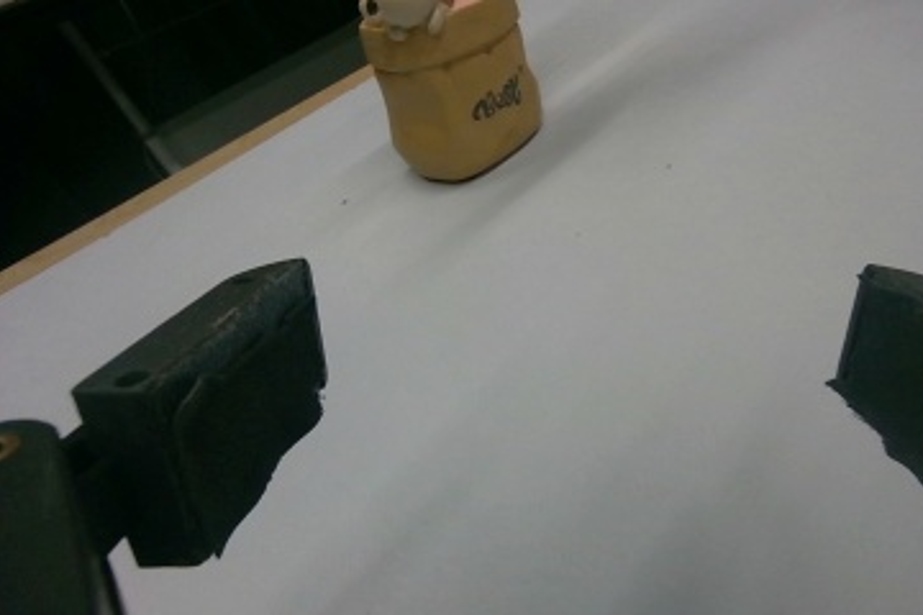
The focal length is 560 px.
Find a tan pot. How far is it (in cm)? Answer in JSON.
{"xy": [455, 78], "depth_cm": 25.8}
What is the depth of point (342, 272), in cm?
26.0
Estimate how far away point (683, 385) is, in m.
0.17
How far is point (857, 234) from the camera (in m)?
0.20
